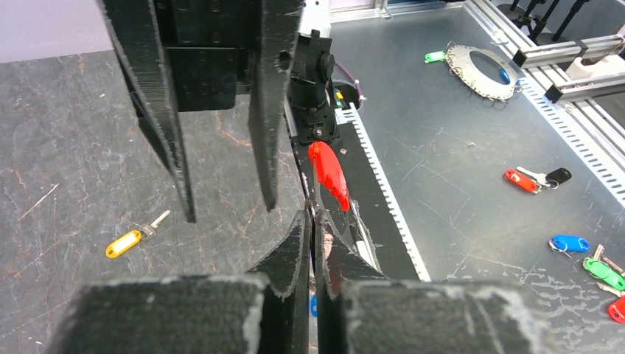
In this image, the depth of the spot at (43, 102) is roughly 23.2 inches.
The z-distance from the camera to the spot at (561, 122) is 22.8 inches.
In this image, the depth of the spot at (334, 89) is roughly 24.5 inches.
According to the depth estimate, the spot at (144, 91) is 5.6 inches from the camera.
